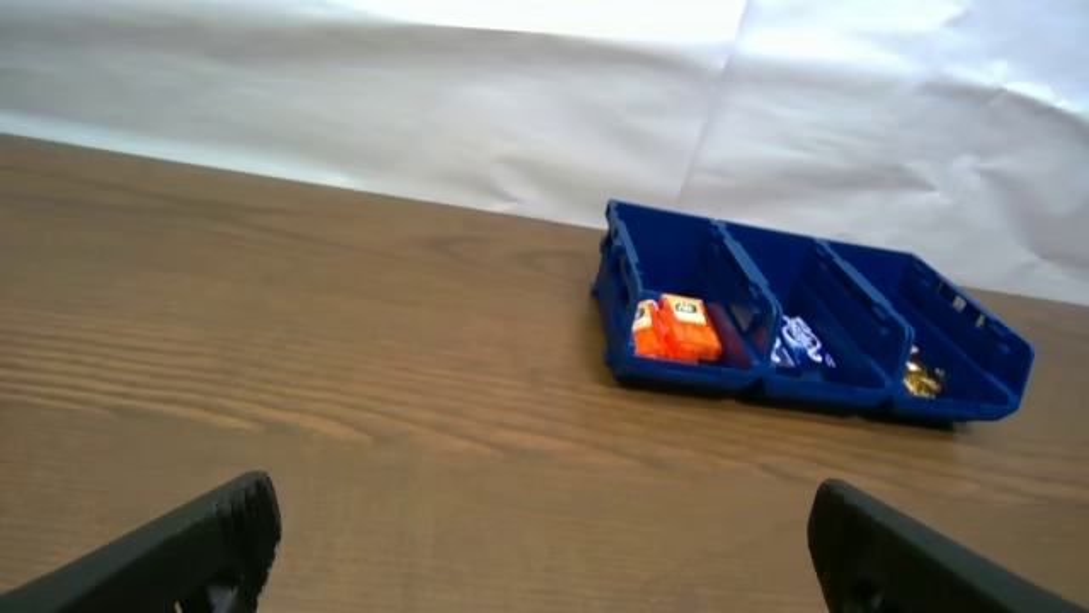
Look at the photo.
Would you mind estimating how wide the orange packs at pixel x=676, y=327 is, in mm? 38 millimetres
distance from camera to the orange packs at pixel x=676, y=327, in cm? 40.3 centimetres
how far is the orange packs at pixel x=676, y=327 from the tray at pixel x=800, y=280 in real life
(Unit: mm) 178 millimetres
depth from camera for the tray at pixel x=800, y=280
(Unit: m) 0.505 metres
